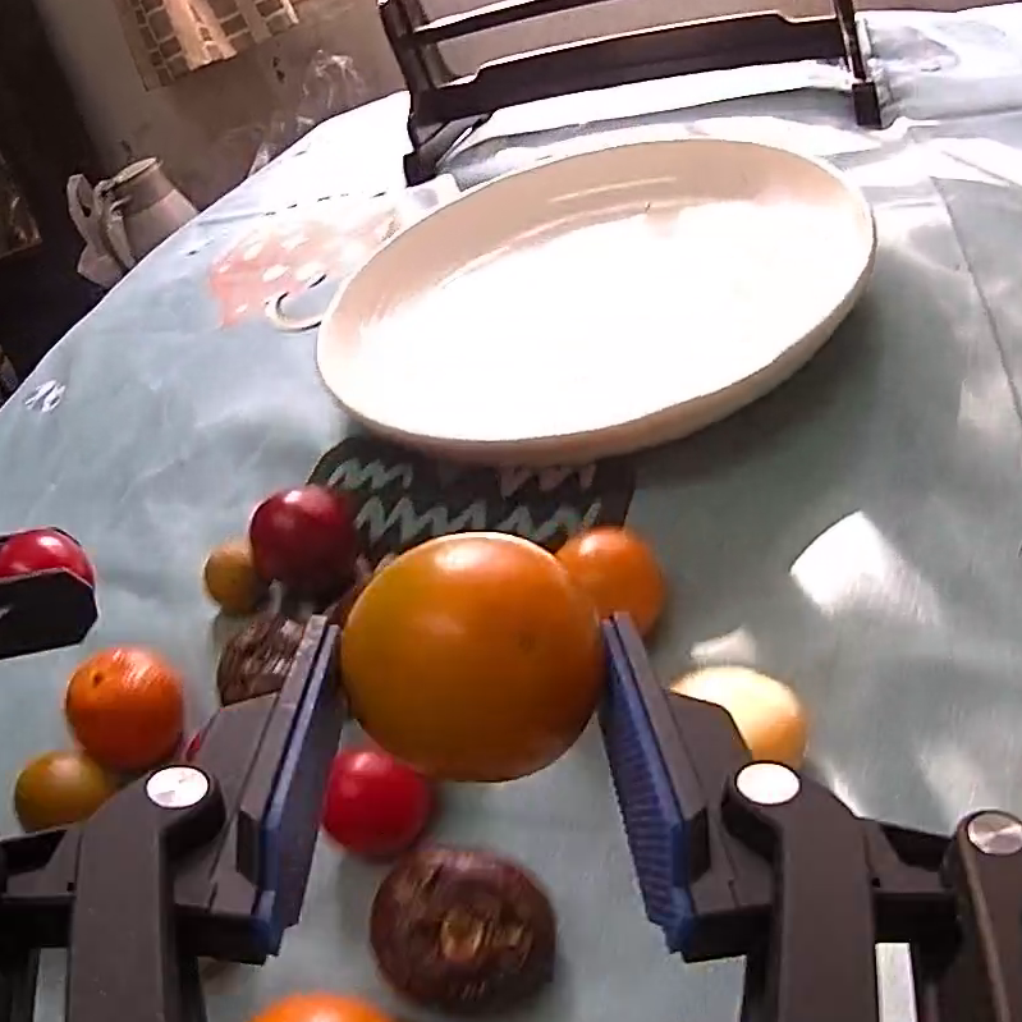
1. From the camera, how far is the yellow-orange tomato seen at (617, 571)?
The yellow-orange tomato seen at (617, 571) has a depth from the camera of 21.1 centimeters.
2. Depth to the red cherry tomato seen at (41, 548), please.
The camera is separated from the red cherry tomato seen at (41, 548) by 18.0 centimeters.
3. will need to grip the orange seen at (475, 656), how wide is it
To fit around the orange seen at (475, 656), the fingers should spread 3.7 centimeters.
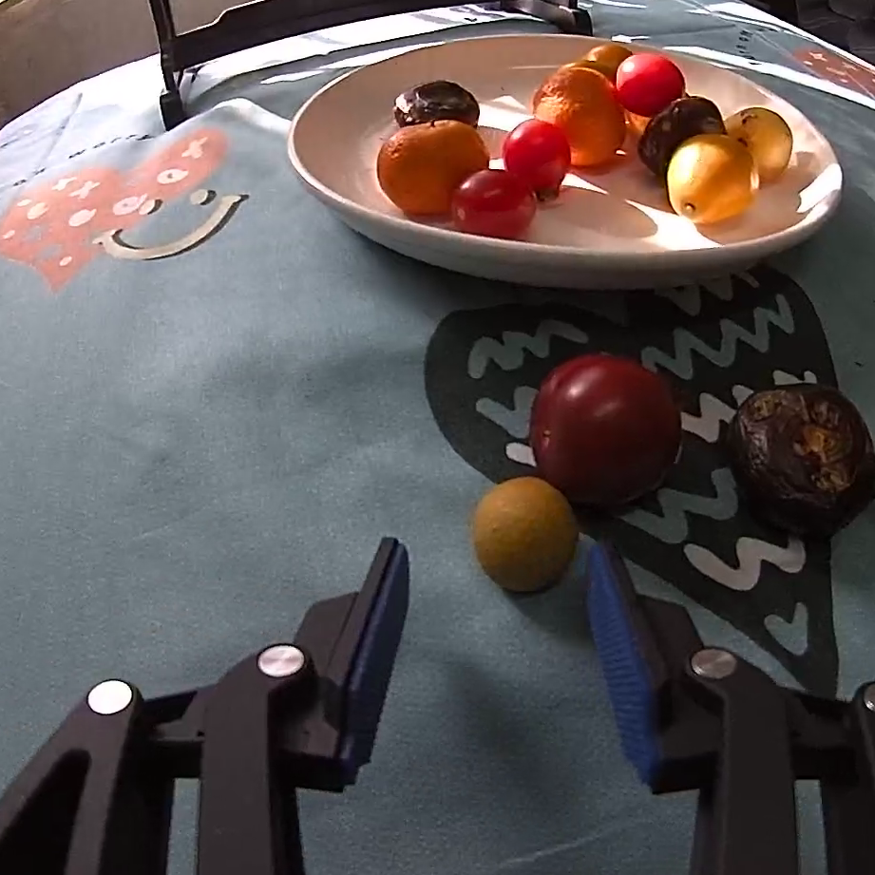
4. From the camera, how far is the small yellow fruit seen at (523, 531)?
The small yellow fruit seen at (523, 531) has a depth from the camera of 12.8 centimeters.
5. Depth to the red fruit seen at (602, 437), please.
The camera is separated from the red fruit seen at (602, 437) by 13.3 centimeters.
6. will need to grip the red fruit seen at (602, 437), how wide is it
To fit around the red fruit seen at (602, 437), the fingers should spread 3.8 centimeters.
